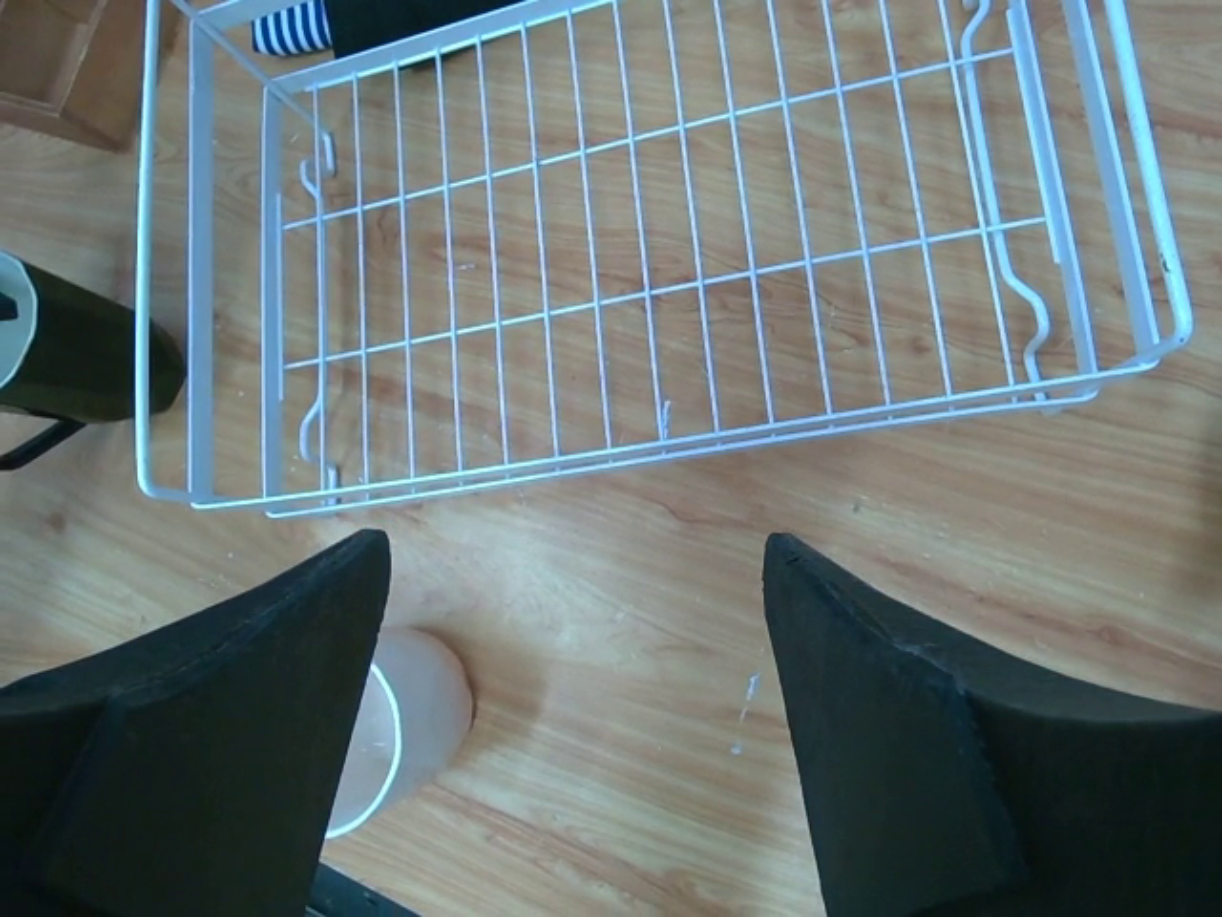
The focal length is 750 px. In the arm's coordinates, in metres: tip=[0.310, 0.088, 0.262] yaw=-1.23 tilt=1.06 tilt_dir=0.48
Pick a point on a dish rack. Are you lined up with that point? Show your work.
Dish rack: at (566, 237)
Spot straight below the gripper: (704, 575)
Offset right in the picture ≈ -0.076 m
Offset up in the picture ≈ 0.195 m
Picture right, in the arm's axes = (cos(yaw), sin(yaw)) = (cos(-1.23), sin(-1.23)) = (0.334, -0.942)
Picture up, in the arm's axes = (-sin(yaw), cos(yaw)) = (0.942, 0.334)
Move = offset right × picture right + offset up × picture up = -0.076 × (0.334, -0.942) + 0.195 × (0.942, 0.334) = (0.158, 0.137) m
New position = tip + move = (0.310, 0.088) + (0.158, 0.137) = (0.468, 0.225) m
Length of the move = √(0.158² + 0.137²) = 0.209 m
Lined up (within 0.02 m)? 0.209 ≥ 0.02, so no
